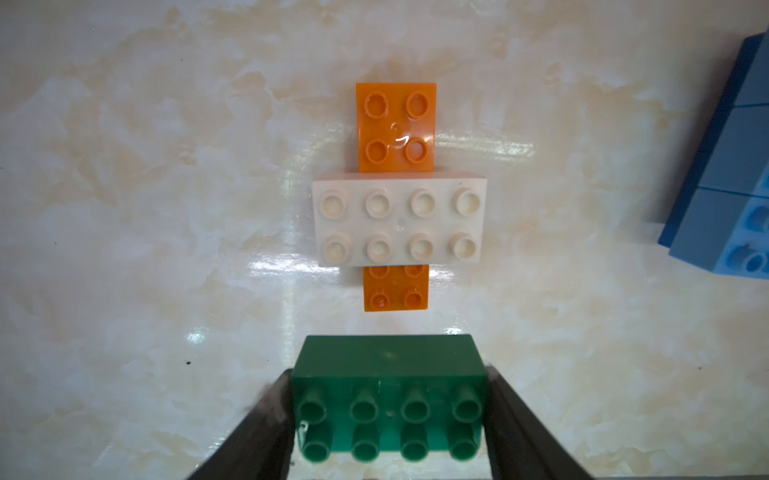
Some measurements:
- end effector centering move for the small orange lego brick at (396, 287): Right by 0.005 m and up by 0.011 m.
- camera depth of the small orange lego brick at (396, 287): 0.126 m.
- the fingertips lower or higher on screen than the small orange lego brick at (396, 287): Lower.
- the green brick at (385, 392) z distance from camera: 0.076 m.
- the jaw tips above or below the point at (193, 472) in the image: Above.
